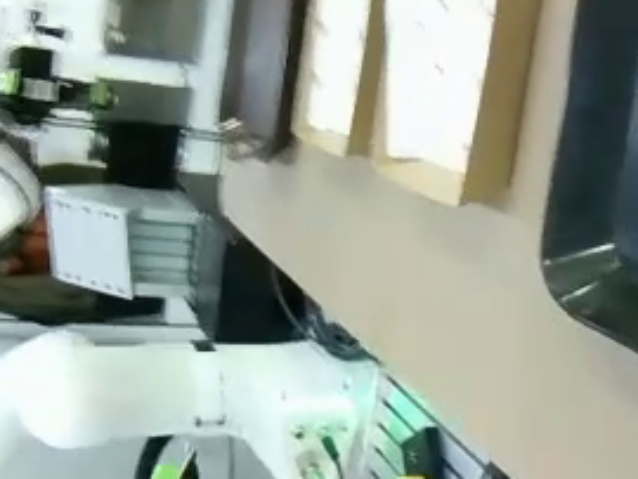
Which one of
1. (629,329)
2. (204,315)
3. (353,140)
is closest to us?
(629,329)

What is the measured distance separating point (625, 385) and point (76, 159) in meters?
3.895

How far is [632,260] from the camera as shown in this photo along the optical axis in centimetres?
34.6

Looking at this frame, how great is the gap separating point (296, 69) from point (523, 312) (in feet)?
1.474

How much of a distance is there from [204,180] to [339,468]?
1.490 m

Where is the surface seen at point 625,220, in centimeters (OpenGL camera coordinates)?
(13.1, 0.8, -35.2)

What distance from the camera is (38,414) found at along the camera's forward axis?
0.905m

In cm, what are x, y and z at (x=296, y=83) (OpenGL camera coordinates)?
(-2.3, 15.0, -81.9)

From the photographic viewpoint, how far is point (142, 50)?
4.046m

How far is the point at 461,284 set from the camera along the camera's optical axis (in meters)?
0.503

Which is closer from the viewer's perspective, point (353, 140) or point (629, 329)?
point (629, 329)

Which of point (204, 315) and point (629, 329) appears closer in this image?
point (629, 329)

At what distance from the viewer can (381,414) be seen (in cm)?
92.7

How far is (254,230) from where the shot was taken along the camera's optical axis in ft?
3.185

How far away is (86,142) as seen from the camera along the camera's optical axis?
4.009 metres

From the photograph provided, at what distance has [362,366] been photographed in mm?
977

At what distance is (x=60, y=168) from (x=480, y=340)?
11.922 feet

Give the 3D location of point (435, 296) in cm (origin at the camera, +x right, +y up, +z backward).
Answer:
(7.4, -3.6, -53.8)

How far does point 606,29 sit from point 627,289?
0.371 feet

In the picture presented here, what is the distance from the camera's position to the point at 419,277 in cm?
56.0

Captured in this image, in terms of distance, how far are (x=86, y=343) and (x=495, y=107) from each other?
0.653 m

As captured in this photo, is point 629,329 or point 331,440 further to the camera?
point 331,440

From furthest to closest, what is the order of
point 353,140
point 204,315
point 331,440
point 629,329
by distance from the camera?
point 204,315 > point 331,440 > point 353,140 > point 629,329
